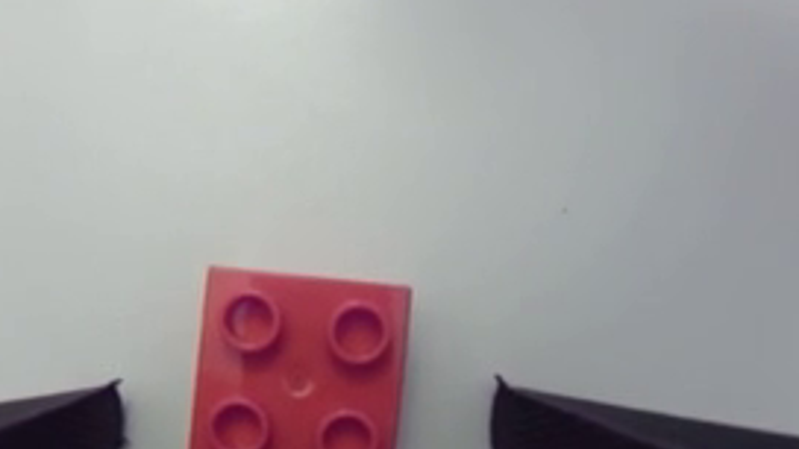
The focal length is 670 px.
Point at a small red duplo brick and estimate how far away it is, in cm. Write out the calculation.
Position in the image: (304, 353)
Edge pixels: (199, 367), (401, 388)
Span in the image = √((401 − 199)² + (388 − 367)²) = 203 px
Actual span ≈ 3.1 cm
Distance from the camera = focal length × actual span / span in the image = 670 × 3.1 / 203 = 10.2 cm
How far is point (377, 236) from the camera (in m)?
0.120
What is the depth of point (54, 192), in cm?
12.3
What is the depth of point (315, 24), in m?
0.126
